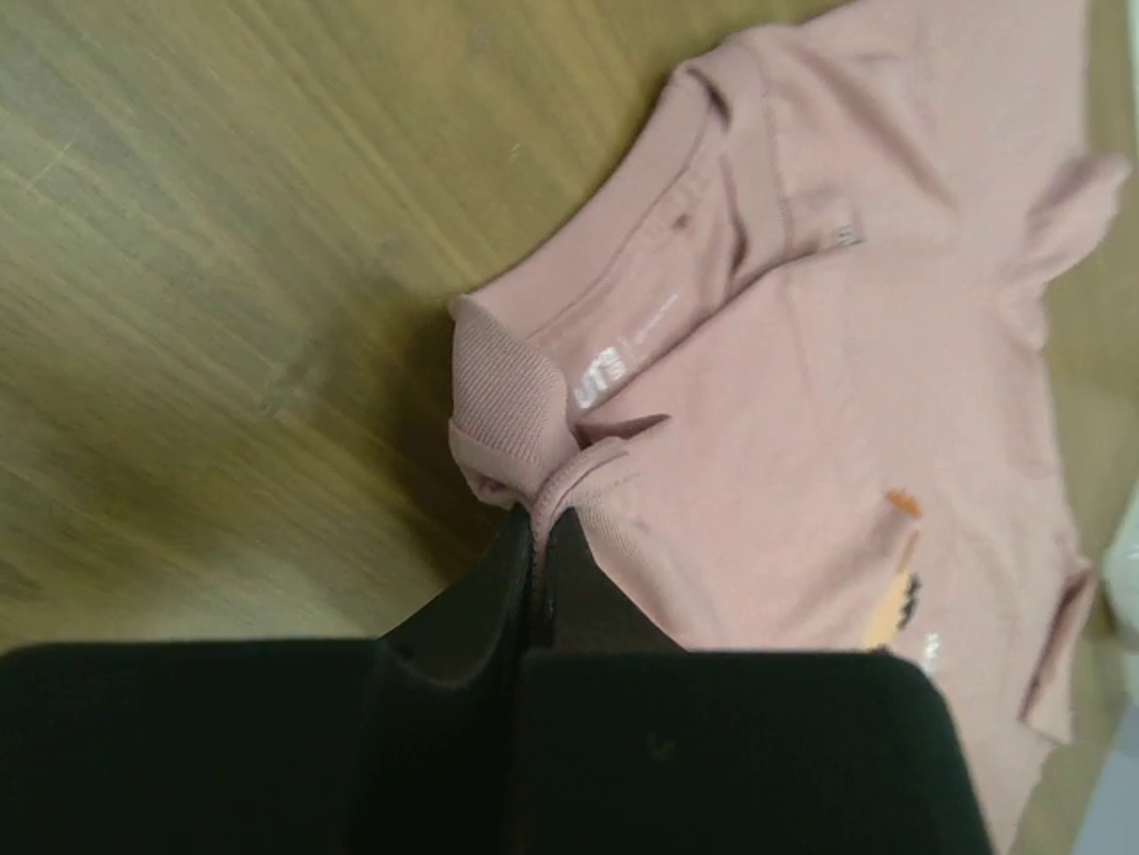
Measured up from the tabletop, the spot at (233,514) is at 0 mm.
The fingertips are 48 mm off the tabletop.
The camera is 164 mm above the tabletop.
